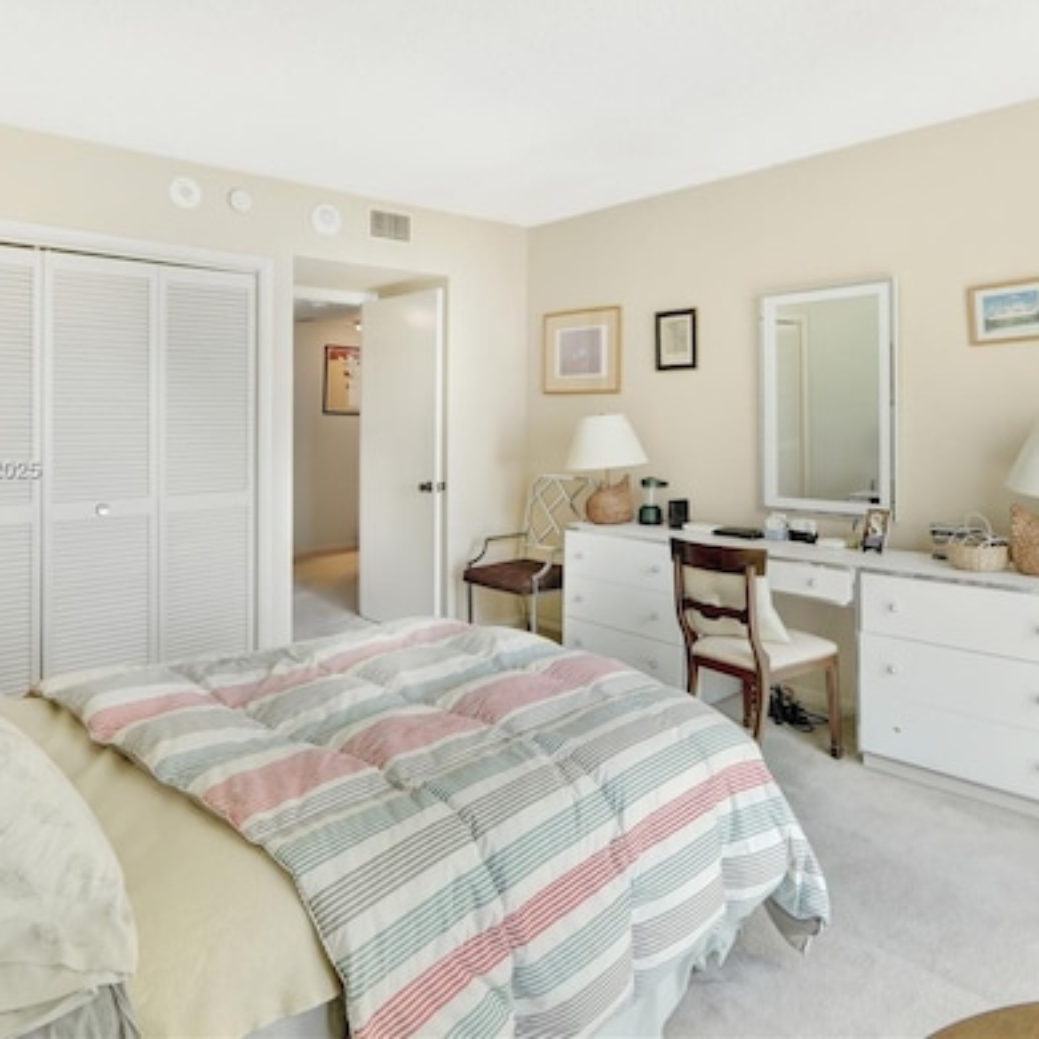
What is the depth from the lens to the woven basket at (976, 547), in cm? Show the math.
Edges: (944, 548), (1008, 548)
Real span across the view: about 22.0 cm
Apparent span = 1008 - 944 = 64 px
Focal length: about 840 px
Distance = focal length * real span / apparent span = 840 * 22.0 / 64 = 288.8 cm
